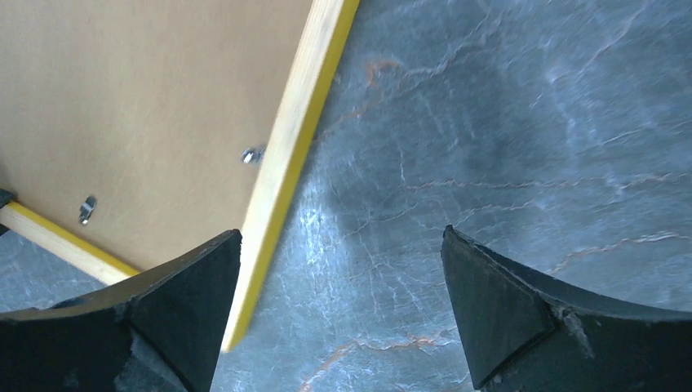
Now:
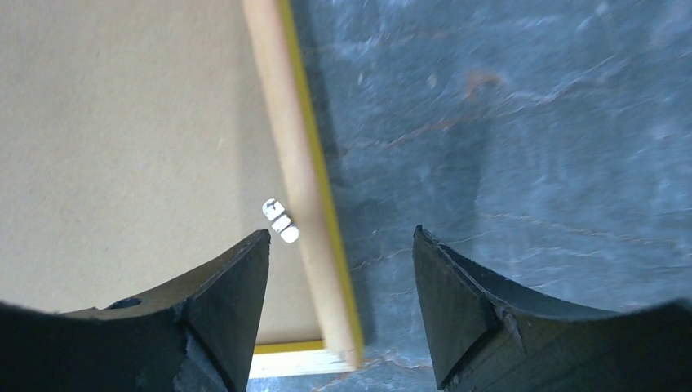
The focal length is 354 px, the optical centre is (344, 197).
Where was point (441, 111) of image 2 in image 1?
[351, 102]
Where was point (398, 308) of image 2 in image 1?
[358, 290]
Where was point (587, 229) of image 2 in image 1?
[511, 182]
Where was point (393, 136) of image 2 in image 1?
[317, 133]
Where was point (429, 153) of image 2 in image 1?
[350, 141]
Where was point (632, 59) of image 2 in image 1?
[504, 16]
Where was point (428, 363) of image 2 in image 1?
[399, 342]
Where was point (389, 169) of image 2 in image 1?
[320, 162]
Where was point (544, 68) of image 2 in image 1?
[429, 43]
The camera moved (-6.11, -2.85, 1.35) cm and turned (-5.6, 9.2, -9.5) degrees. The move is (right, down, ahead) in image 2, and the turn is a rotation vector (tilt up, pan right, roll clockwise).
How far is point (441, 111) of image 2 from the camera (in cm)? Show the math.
Same point in image 1: (351, 102)
Lens distortion: small
Without the rotation = (351, 102) rotated by (5.6, -9.2, 9.5) degrees = (313, 61)
Parallax in x = 313 - 441 = -128 px
Pixels from centre = 313 - 344 = -31 px
Depth = (focal length · move right - pixels from centre · move ahead) / parallax = (354 · (-6.11) - (-31) · 1.35) / (-128) = (-2162.94 - (-41.85)) / (-128) = -2121.09 / (-128) = 16.6 cm
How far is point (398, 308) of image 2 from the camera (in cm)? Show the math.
Same point in image 1: (358, 290)
Lens distortion: small
Without the rotation = (358, 290) rotated by (5.6, -9.2, 9.5) degrees = (289, 251)
Parallax in x = 289 - 398 = -109 px
Pixels from centre = 289 - 344 = -55 px
Depth = (focal length · move right - pixels from centre · move ahead) / parallax = (354 · (-6.11) - (-55) · 1.35) / (-109) = (-2162.94 - (-74.25)) / (-109) = -2088.69 / (-109) = 19.2 cm
